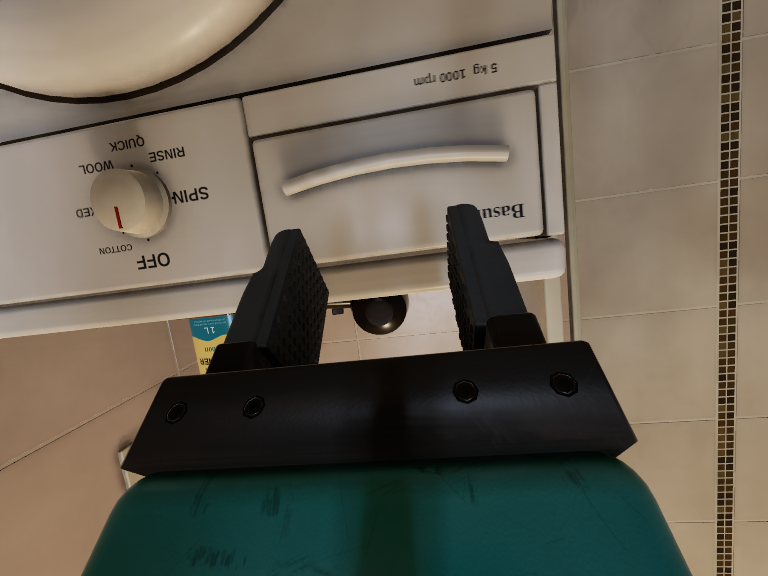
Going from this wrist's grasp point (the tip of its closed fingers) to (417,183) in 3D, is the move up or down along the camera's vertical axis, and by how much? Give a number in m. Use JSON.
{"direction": "up", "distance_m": 0.058}

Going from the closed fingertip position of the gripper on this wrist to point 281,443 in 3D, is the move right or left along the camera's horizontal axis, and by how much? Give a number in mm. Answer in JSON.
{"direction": "left", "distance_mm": 18}

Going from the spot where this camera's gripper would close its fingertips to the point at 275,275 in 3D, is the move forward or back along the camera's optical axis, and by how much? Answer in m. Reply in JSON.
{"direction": "back", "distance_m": 0.027}

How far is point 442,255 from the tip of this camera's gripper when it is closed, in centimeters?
10.5

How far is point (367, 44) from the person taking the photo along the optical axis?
214 mm

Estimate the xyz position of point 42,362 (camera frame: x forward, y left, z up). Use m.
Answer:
(0.454, 0.485, -0.106)

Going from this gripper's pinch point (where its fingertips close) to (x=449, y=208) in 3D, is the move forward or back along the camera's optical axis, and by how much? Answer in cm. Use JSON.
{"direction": "back", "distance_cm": 1.9}

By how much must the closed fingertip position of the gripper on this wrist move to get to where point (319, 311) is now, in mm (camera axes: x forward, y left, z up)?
(0, 25, -23)

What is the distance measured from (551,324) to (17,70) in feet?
1.72

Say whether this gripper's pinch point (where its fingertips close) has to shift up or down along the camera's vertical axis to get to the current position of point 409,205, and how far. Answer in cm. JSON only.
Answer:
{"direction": "up", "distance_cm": 4.3}

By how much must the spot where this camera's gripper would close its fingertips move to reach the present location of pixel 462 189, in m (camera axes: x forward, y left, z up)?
(0.084, -0.054, 0.053)

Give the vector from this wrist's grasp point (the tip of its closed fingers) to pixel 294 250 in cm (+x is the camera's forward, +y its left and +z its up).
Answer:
(-1.8, 3.0, 0.0)

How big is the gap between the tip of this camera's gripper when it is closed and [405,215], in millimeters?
99

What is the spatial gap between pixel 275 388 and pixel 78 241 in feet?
0.96

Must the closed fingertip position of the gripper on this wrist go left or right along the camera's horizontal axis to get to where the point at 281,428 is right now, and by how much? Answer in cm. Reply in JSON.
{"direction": "left", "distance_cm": 1.9}

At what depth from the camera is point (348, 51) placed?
216 millimetres

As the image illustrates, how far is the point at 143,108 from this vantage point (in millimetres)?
237

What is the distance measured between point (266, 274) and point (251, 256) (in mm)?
149

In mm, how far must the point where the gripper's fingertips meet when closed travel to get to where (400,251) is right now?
98

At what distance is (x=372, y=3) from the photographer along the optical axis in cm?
21.0
